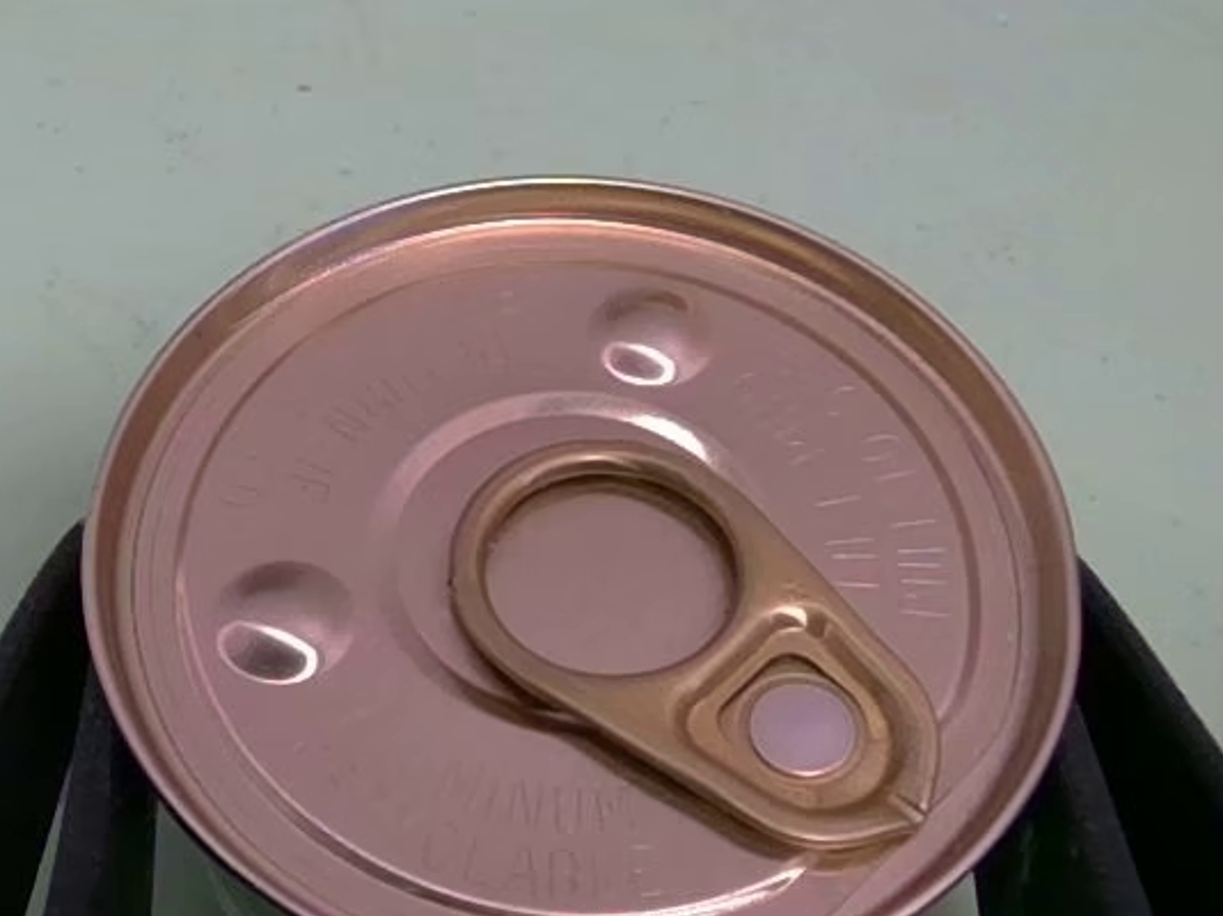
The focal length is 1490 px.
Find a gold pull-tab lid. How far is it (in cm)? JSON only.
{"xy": [784, 724], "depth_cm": 9.5}
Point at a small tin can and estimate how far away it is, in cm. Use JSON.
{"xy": [580, 546], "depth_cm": 10.3}
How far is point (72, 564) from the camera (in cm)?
11.3
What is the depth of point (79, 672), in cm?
11.1
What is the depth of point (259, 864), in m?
0.092
